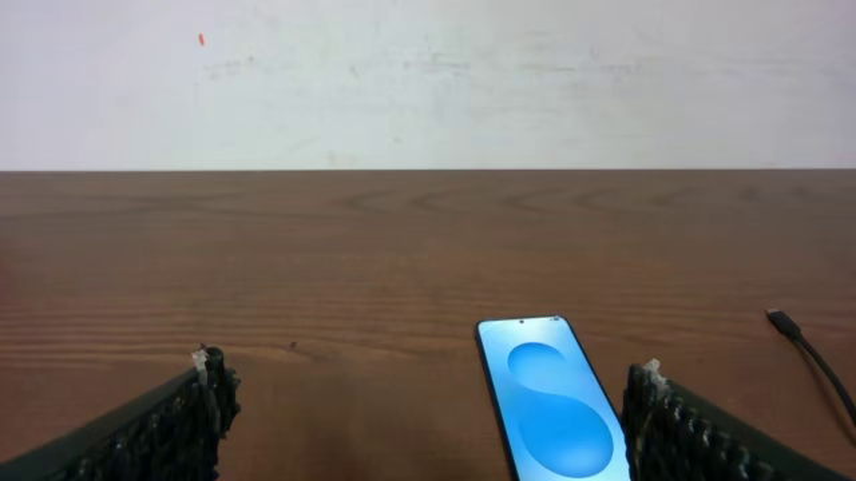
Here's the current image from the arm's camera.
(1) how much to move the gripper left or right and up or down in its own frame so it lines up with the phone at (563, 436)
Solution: right 3.1 in, then down 5.8 in
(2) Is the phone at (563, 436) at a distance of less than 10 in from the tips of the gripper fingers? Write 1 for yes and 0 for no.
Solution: 1
